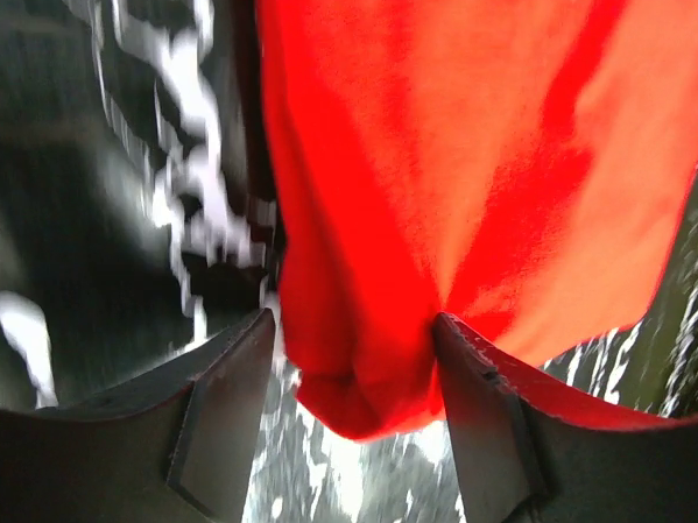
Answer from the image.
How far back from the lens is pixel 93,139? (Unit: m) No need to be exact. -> 0.11
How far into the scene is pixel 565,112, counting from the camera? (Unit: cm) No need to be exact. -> 18
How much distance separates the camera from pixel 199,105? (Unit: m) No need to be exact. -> 0.12
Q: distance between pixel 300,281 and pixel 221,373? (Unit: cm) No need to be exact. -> 5
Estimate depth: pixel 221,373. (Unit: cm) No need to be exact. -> 10
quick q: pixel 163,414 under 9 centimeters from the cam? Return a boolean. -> True
